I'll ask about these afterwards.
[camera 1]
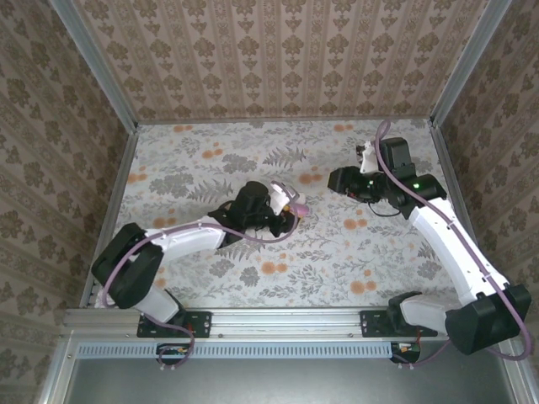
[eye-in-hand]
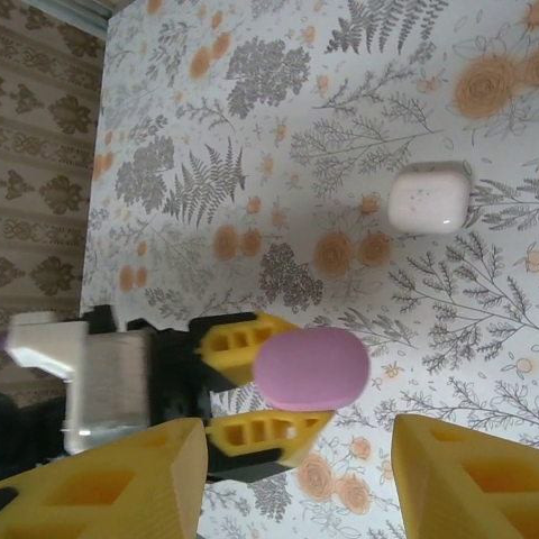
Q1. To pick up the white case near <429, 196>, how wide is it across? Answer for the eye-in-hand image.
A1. 57 mm.

